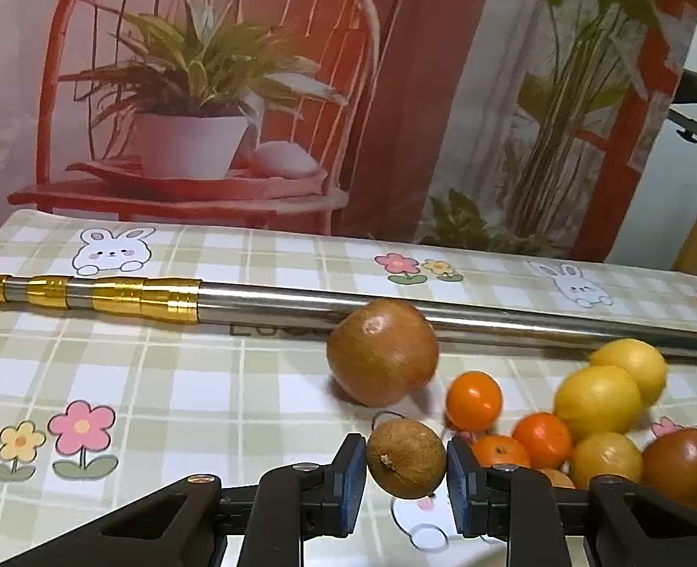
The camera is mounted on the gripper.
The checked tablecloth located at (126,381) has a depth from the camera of 26.6 cm.
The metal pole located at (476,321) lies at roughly 34.1 cm from the camera.
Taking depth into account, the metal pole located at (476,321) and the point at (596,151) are 50.0 cm apart.
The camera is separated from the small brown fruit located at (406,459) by 14.1 cm.
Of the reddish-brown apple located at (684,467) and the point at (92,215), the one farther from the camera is the point at (92,215).
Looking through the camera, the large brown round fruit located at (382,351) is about 25.8 cm away.
